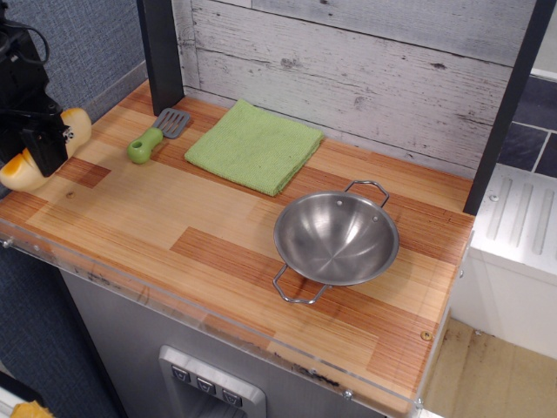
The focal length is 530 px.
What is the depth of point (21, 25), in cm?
39.0
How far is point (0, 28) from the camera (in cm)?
38.6
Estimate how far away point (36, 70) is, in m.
0.41
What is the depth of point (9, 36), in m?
0.38
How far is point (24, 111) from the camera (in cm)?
38.8
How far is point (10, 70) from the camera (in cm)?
38.4
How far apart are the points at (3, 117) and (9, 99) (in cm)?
3.1
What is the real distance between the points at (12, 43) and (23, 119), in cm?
5.8
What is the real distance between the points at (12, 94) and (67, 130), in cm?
4.5
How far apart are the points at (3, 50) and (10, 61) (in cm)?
1.0
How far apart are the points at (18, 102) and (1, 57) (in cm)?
3.5
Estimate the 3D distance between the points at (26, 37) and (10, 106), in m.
0.05
